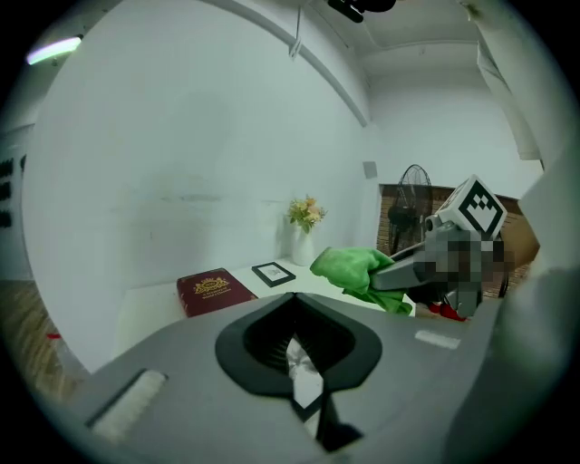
- What is the depth value of pixel x=298, y=125 in inches? Number only.
= 25.2
- depth check: pixel x=320, y=173 beyond pixel x=339, y=168? Yes or no?
= No
- the depth at pixel x=233, y=243 in inches? Number only.
= 20.0
- How far off is pixel x=401, y=293 from whoever took this picture in inches? Number only.
= 5.1
- Check the photo: how much farther is pixel x=390, y=193 than pixel x=206, y=222 in inches? Number only.
= 43.6
- Please give distance of pixel x=320, y=173 from pixel x=206, y=222. (in inches) Number only.
= 28.1
- Distance from pixel x=298, y=125 to pixel x=233, y=243 in inches? Number only.
= 27.2
- So how far is pixel x=390, y=193 from pixel x=339, y=168 in inches? Number only.
= 41.3
